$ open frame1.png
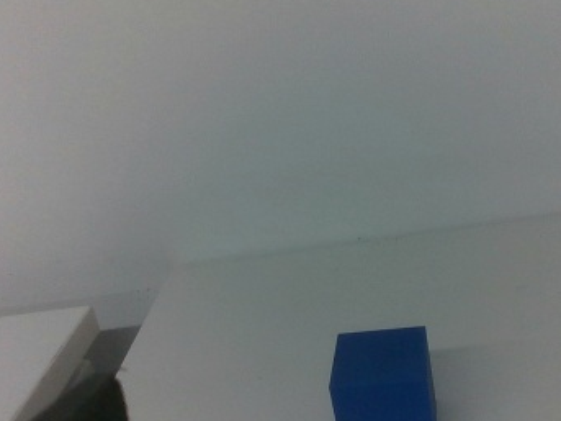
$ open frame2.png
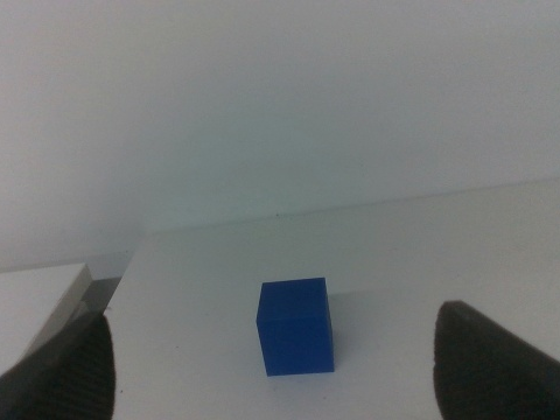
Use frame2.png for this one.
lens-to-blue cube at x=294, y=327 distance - 14.7 in
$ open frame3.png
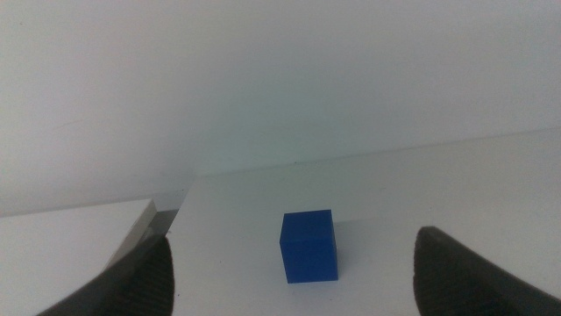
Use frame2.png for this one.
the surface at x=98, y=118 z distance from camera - 23.5 in
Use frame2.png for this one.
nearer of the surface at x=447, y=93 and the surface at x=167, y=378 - the surface at x=167, y=378
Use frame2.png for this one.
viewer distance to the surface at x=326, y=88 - 22.9 in
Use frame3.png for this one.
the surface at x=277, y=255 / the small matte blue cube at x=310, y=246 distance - 3.1 in
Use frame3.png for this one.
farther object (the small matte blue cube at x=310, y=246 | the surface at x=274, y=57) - the surface at x=274, y=57
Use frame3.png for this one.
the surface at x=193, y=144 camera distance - 25.3 in
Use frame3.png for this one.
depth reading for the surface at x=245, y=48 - 22.5 in
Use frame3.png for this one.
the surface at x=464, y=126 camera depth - 24.0 in
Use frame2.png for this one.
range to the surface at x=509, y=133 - 23.8 in
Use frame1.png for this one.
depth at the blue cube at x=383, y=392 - 14.4 in
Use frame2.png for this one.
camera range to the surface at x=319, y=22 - 21.7 in
